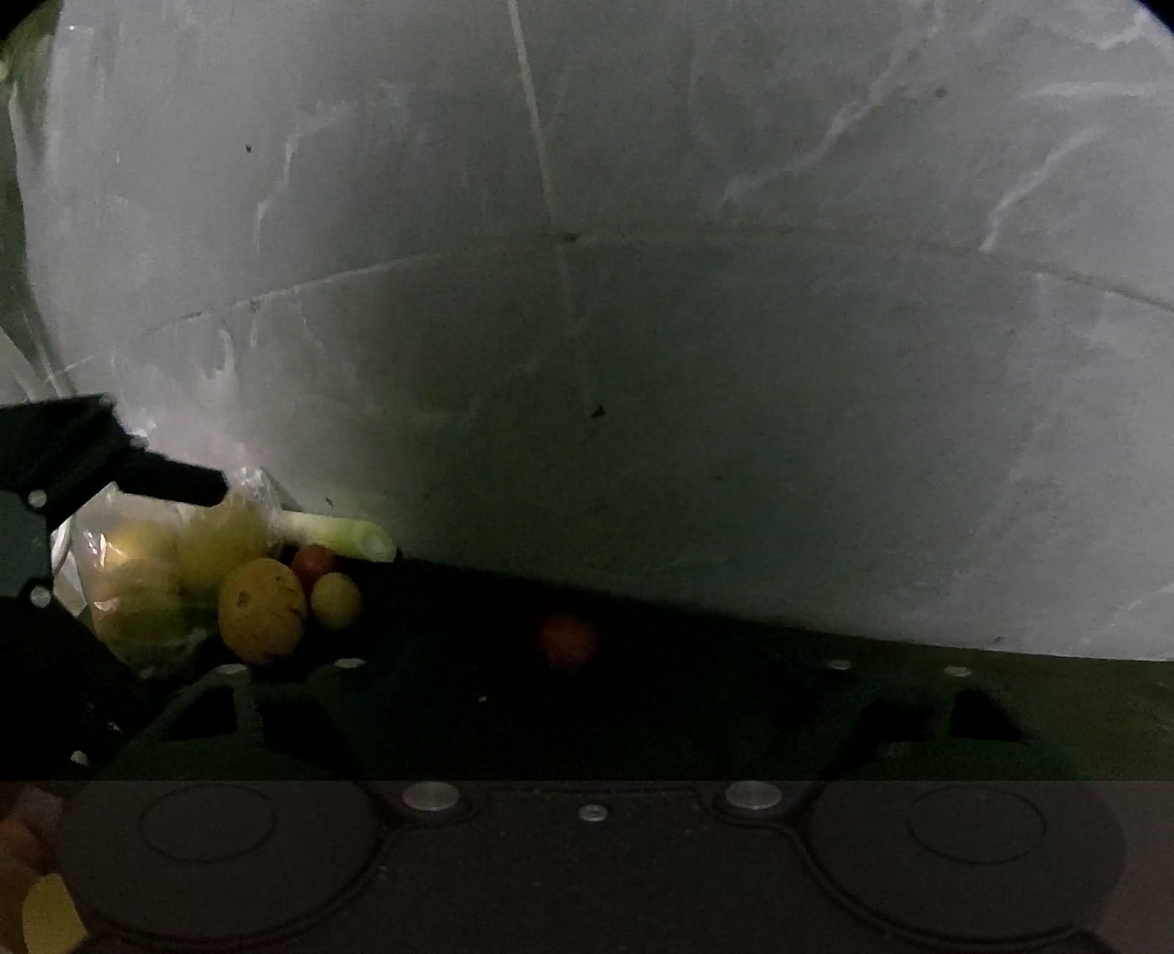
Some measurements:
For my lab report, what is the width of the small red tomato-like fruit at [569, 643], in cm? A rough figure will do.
2 cm.
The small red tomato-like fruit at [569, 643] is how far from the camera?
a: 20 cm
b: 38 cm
a
